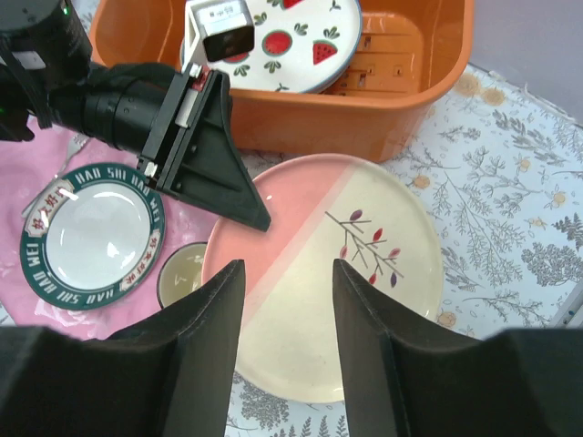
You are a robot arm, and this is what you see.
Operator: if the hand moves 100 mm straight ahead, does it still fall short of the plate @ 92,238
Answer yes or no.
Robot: yes
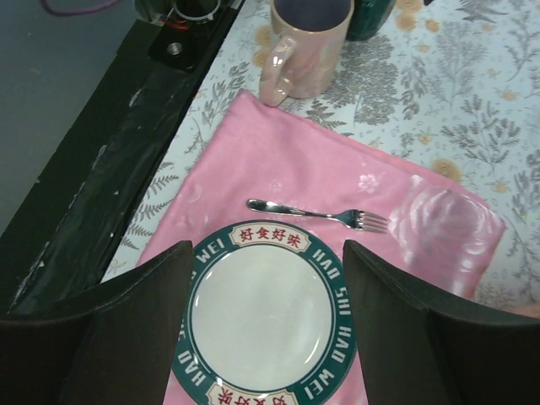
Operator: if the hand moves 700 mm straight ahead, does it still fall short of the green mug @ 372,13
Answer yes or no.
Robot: no
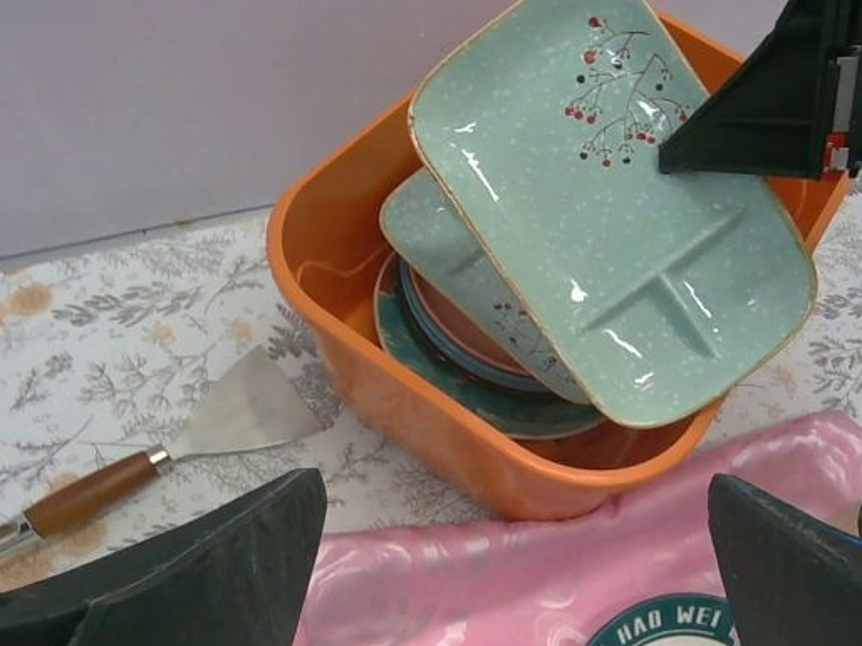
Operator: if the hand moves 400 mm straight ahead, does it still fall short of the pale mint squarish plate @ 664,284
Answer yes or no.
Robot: no
